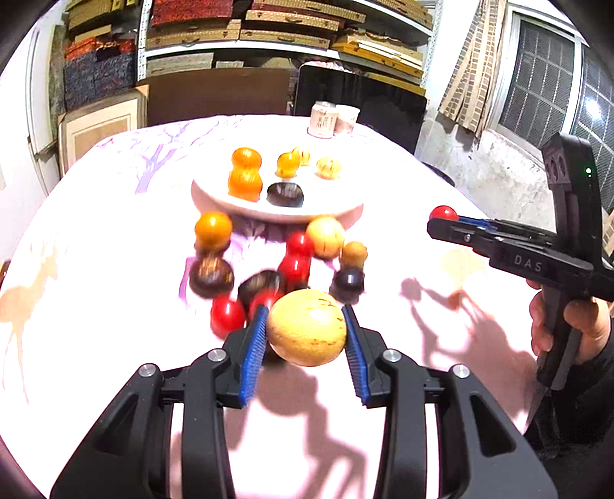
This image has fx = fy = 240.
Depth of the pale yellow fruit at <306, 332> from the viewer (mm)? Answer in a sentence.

From the viewpoint of this photo, the pale yellow fruit at <306, 332> is 94 millimeters away.

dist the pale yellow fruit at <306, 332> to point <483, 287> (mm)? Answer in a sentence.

Point <483, 287> lies at a distance from the pale yellow fruit at <306, 332> of about 297 millimeters.

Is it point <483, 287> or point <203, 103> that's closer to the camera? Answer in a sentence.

Looking at point <483, 287> and point <203, 103>, the camera sits closer to point <483, 287>.

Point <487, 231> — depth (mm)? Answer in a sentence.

The camera is separated from point <487, 231> by 127 millimeters.

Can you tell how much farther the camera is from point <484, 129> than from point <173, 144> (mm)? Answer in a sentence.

The camera's distance to point <484, 129> is greater than its distance to point <173, 144> by 616 millimeters.

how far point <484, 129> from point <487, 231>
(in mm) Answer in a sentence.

The estimated distance from point <487, 231> to point <484, 129> is 1611 millimeters.

